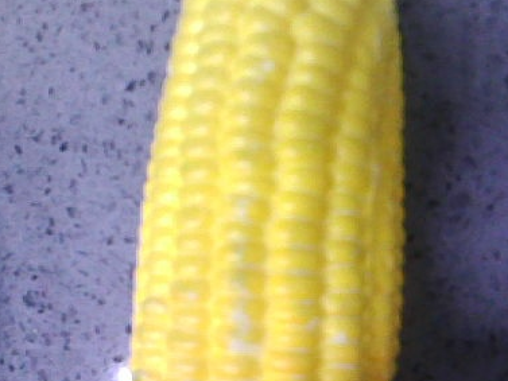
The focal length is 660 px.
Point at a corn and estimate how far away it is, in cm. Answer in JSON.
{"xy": [267, 300], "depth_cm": 9.8}
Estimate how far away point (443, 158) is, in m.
0.138
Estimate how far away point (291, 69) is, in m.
0.103
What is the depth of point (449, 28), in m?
0.138
